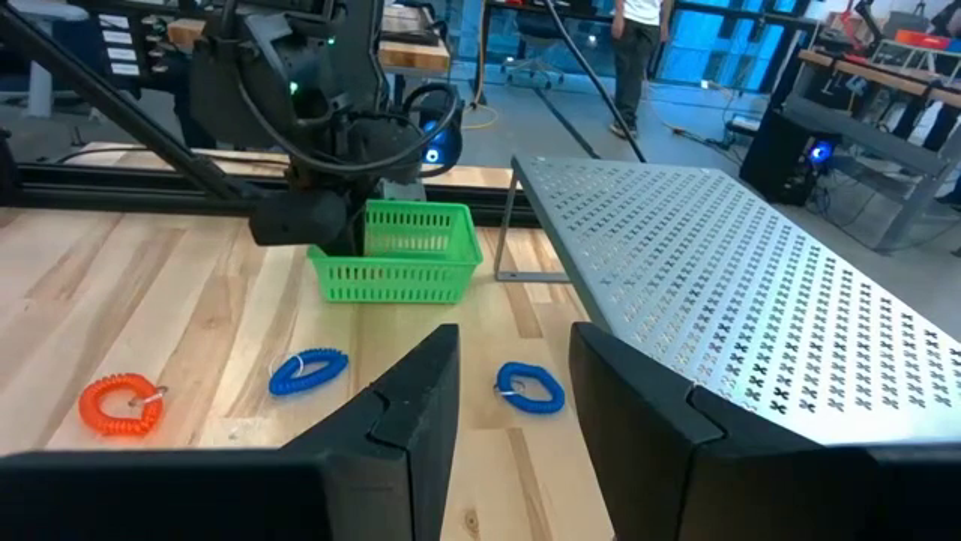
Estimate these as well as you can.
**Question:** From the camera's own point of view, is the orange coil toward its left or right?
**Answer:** left

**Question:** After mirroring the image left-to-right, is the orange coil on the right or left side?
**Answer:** right

